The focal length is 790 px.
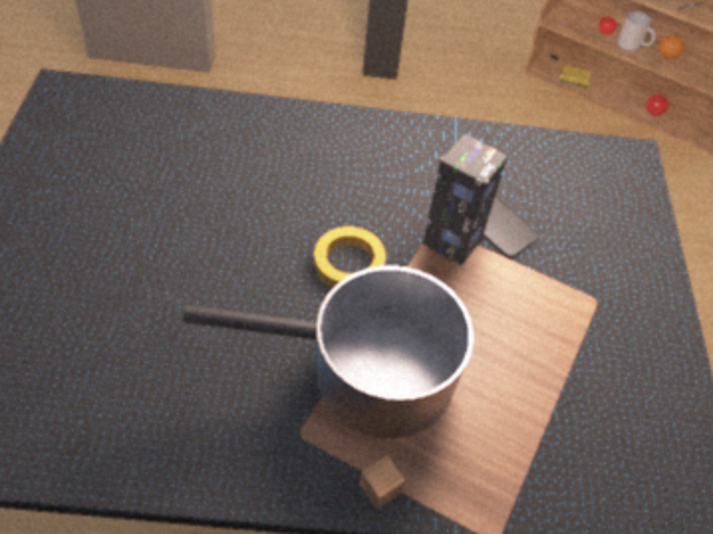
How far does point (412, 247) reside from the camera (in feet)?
4.118

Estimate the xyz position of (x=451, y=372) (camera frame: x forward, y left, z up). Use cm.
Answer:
(111.4, -13.5, -14.8)

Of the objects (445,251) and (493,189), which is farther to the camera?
(445,251)

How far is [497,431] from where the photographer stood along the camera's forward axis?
106.8cm

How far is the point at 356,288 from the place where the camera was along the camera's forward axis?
1092 mm

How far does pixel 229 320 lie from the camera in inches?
38.93

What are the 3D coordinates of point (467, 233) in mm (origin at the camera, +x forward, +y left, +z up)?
(1174, -167, 50)

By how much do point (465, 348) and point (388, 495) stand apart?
0.210 m

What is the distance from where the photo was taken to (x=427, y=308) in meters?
1.120

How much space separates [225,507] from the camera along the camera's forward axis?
3.233 feet

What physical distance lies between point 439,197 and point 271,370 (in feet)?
1.138

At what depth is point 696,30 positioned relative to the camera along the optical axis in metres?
2.628

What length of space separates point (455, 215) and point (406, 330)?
18.5cm

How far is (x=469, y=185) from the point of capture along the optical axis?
1.105 metres

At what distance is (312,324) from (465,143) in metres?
0.349

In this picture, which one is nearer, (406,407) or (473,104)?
(406,407)

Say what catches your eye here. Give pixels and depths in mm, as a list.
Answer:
- pot (376, 348): 1130 mm
- cube (382, 481): 975 mm
- box (463, 199): 1131 mm

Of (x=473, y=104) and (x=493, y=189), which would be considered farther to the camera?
(x=473, y=104)
